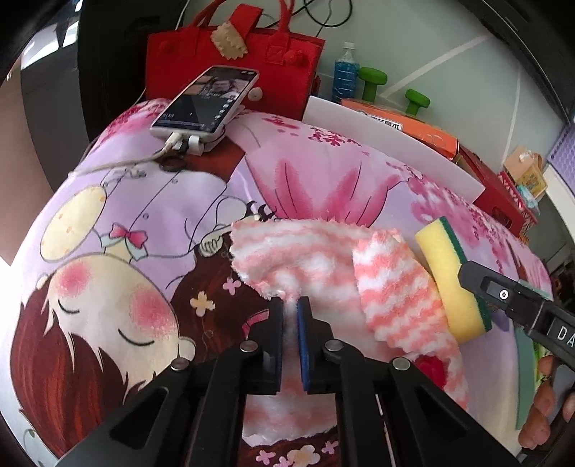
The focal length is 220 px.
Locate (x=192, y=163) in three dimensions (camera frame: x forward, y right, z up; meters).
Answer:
(0.169, -0.081, 0.072)

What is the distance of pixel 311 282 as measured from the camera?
0.127 m

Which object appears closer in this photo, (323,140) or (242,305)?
(242,305)

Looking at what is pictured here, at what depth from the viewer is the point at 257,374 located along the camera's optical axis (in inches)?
2.66

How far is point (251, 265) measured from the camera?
4.83 inches

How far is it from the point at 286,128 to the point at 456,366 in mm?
293

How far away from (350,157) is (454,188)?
26.3 centimetres

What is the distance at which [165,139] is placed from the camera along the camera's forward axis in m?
0.169

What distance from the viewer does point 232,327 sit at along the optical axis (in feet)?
0.356

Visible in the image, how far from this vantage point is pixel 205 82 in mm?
203

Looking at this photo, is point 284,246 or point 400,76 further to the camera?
point 400,76

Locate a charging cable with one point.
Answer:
[122, 164]

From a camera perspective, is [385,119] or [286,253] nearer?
[286,253]

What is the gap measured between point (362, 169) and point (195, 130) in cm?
18.5

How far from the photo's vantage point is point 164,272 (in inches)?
4.24

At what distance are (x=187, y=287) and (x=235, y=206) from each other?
6.8 cm

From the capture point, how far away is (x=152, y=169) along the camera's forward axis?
145 mm

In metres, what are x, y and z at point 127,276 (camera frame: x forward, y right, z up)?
(0.096, -0.086, -0.016)

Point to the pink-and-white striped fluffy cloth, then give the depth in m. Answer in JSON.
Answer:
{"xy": [302, 251], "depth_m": 0.132}
